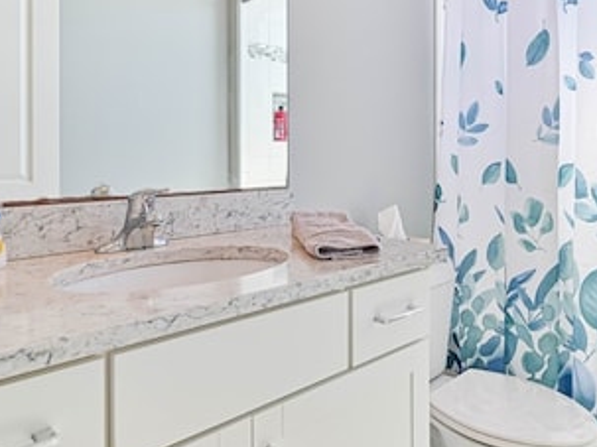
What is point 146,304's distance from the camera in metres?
0.81

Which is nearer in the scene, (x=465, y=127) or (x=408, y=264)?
(x=408, y=264)

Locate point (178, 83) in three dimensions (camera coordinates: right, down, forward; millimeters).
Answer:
(-291, -356, 1400)

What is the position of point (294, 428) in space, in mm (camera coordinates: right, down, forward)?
(2, 323, 934)

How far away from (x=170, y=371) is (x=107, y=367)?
0.09 m

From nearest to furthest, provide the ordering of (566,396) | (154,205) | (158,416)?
(158,416), (154,205), (566,396)

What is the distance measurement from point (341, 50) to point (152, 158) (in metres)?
0.71

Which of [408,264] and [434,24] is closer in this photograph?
[408,264]

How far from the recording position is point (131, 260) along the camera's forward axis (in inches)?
47.1

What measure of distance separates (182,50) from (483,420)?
48.9 inches

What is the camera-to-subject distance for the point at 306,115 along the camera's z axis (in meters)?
1.63

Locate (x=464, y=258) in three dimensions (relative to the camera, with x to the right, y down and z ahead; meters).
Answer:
(0.61, 0.12, 1.95)

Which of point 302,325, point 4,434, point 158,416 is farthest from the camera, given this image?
point 302,325

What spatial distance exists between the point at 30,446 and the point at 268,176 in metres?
0.98

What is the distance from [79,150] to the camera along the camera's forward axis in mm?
1254

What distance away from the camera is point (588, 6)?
61.8 inches

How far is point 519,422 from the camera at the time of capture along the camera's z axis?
1.44 metres

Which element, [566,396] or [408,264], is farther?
[566,396]

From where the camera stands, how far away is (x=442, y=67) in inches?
78.7

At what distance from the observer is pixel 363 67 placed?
1.77m

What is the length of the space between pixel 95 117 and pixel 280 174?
509mm

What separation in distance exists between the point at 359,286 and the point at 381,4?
118 cm

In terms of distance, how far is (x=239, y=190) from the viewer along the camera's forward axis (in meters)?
1.50
